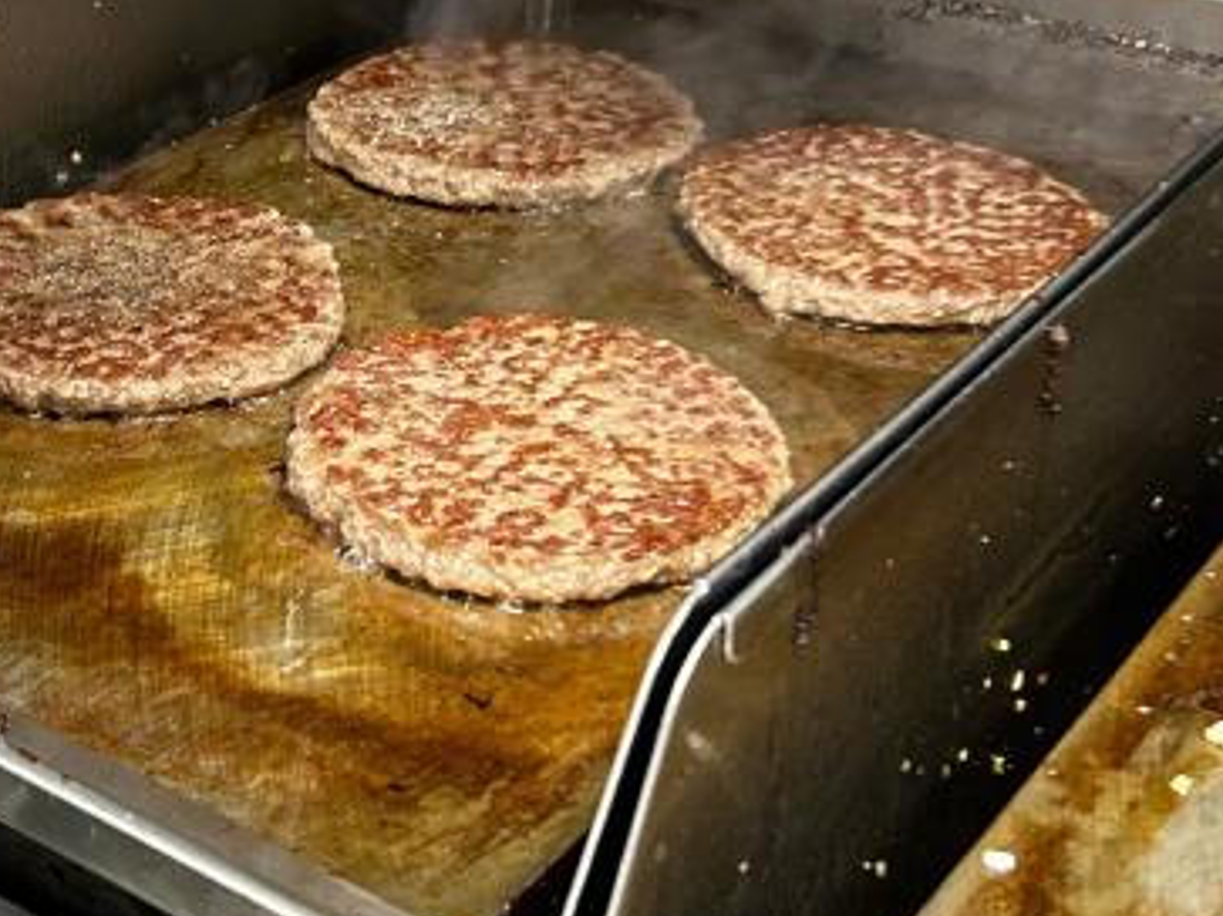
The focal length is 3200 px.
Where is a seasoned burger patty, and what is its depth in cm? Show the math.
Position in the image: (534, 456)
Endpoints: (291, 449), (786, 466)
Span in pixels = √((786 - 291)² + (466 - 449)²) = 495 px
True span ≈ 11.1 cm
Distance from the camera = focal length · true span / span in pixels = 3200 · 11.1 / 495 = 71.8 cm
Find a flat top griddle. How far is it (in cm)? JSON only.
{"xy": [217, 553], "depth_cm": 70.3}
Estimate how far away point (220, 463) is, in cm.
74.0
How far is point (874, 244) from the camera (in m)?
0.797
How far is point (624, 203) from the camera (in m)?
0.860
